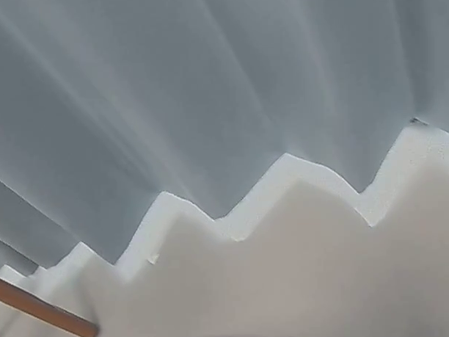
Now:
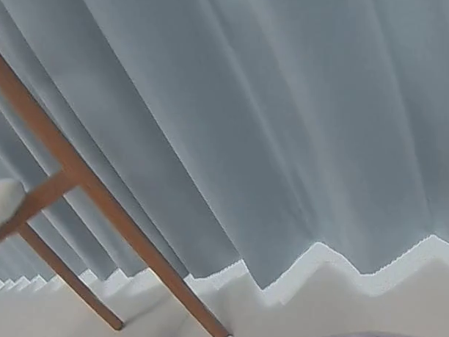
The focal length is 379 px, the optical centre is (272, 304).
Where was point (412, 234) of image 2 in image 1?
[261, 159]
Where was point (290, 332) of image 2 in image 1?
[154, 306]
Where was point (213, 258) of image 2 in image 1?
[54, 242]
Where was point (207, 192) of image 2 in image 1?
[10, 179]
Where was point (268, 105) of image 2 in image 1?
[52, 53]
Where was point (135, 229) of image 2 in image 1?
out of view
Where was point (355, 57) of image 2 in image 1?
out of view
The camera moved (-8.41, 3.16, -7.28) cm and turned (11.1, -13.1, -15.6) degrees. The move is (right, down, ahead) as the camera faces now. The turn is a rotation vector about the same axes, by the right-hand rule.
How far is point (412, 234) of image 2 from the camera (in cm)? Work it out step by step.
Same point in image 1: (261, 159)
Lens distortion: too large to triangulate
Depth by eye: about 58.4 cm
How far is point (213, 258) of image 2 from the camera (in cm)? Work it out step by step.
Same point in image 1: (54, 242)
Lens distortion: too large to triangulate
Depth by eye: about 77.8 cm
